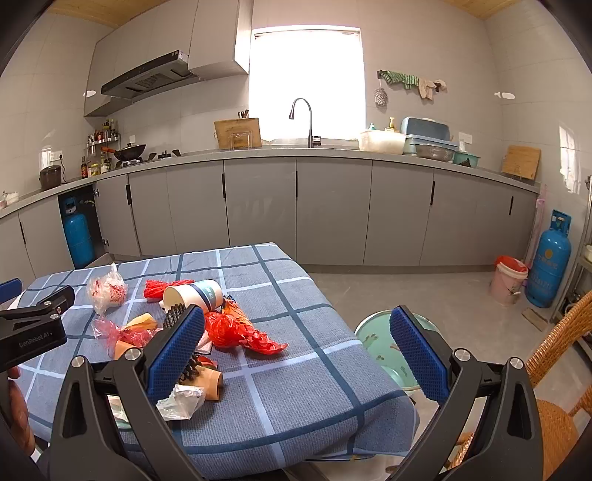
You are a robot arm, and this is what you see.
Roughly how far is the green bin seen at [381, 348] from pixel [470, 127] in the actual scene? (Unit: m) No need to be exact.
2.15
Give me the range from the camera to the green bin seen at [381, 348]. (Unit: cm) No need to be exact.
56
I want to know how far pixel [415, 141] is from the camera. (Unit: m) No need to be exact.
1.27
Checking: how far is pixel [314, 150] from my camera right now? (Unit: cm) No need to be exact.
118
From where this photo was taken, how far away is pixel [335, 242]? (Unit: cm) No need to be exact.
139
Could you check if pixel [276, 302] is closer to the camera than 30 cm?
nope
